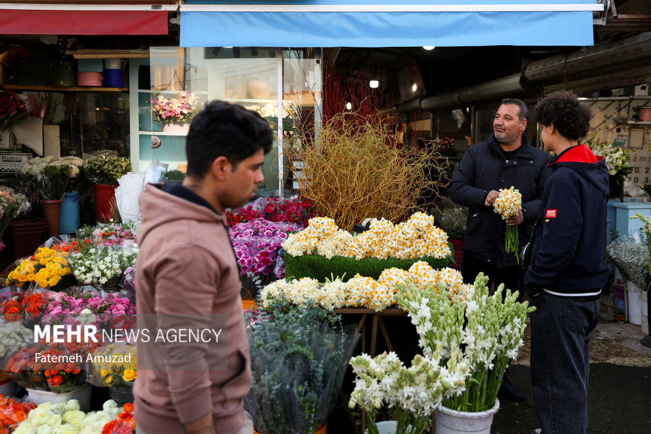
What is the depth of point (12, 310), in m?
3.141
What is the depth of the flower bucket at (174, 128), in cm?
568.4
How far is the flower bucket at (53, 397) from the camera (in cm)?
286.7
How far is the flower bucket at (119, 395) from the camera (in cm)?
278.9
